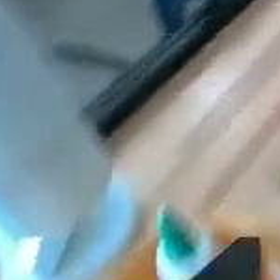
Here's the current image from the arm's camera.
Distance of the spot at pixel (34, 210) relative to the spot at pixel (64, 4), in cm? 280
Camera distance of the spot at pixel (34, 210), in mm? 385
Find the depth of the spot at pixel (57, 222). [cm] 39
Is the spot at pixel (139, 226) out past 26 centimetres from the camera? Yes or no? yes
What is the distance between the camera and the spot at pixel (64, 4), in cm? 309
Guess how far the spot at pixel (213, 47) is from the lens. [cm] 60
